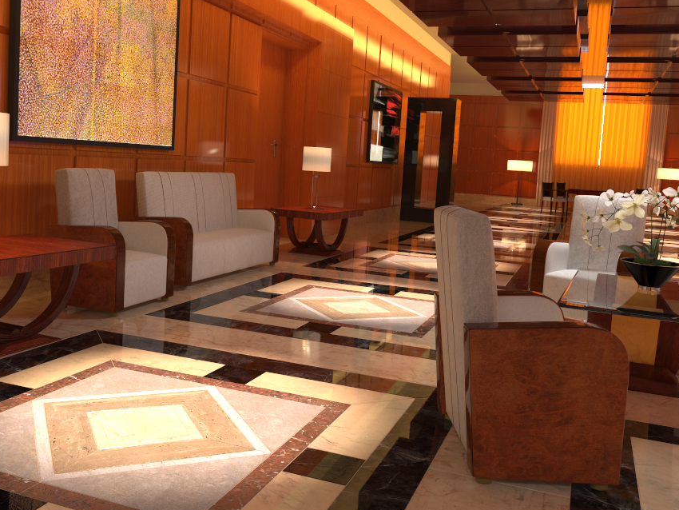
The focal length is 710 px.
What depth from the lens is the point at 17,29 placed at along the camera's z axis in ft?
15.3

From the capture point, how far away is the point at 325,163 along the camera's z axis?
8.25 metres

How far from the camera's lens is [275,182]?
389 inches

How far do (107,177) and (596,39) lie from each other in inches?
536

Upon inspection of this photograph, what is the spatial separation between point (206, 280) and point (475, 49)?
844 cm

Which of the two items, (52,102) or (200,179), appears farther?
(200,179)

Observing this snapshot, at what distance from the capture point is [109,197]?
16.9 feet

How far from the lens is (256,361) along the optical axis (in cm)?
391

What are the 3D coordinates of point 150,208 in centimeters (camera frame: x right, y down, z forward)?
(-159, -39, 590)

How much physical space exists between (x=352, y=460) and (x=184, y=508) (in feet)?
2.29

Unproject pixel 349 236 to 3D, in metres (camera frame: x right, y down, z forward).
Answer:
(0.15, -0.29, 10.77)

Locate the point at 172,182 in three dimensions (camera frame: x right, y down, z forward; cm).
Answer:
(-148, -64, 619)

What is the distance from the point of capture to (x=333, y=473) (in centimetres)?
259

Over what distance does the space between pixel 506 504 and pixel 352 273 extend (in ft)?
15.7

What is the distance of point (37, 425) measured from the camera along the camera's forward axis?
2.83 m

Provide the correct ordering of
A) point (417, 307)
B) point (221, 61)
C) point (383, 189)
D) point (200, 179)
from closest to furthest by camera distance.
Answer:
point (417, 307) < point (200, 179) < point (221, 61) < point (383, 189)

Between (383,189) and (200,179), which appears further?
(383,189)

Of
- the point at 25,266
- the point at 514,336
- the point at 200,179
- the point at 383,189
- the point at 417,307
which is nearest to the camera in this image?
the point at 514,336

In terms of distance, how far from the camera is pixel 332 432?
9.78 feet

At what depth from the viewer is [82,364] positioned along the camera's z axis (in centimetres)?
364

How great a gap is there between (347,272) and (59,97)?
3314mm

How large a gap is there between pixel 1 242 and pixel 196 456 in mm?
2179

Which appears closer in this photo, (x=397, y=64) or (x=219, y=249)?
(x=219, y=249)
